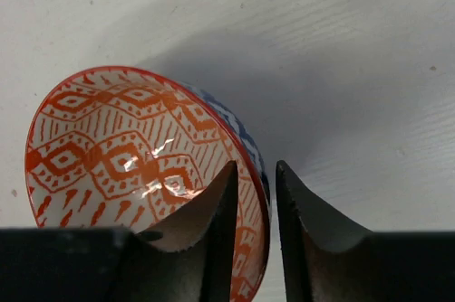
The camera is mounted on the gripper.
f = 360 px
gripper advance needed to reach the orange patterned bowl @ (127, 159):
0.7 in.
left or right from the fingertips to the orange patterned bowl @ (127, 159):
Left.
